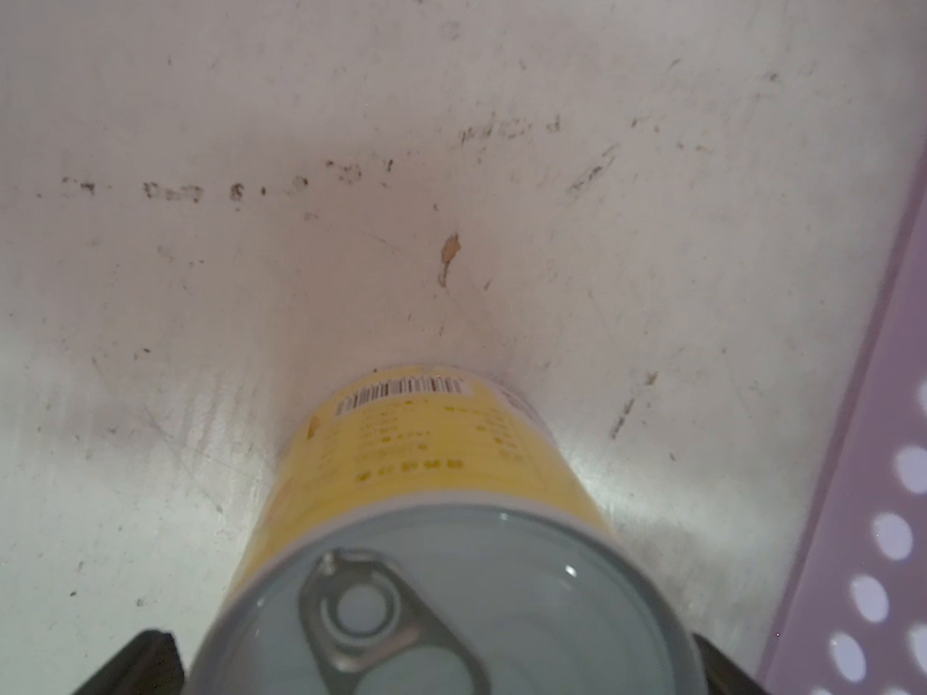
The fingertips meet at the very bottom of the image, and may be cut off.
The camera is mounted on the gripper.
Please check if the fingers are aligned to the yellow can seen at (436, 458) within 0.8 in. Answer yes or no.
no
